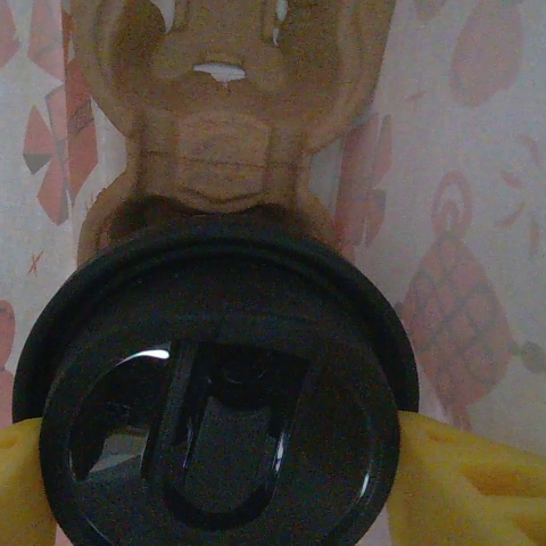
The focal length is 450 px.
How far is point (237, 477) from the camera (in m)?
0.08
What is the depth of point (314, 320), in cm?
7.5
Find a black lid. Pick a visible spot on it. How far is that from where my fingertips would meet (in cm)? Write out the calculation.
Where the fingertips would meet: pixel (220, 441), depth ≈ 9.3 cm
Black lid: pixel (217, 374), depth ≈ 7.6 cm
Ahead = object depth - fingertip depth = 7.6 - 9.3 = -1.7 cm
Right of the fingertips ≈ -0.1 cm
Down from the fingertips ≈ -1.8 cm
Straight-line distance = √(ahead² + right² + down²) = √((-1.7)² + (-0.1)² + (-1.8)²) = 2.5 cm
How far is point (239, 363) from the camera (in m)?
0.08
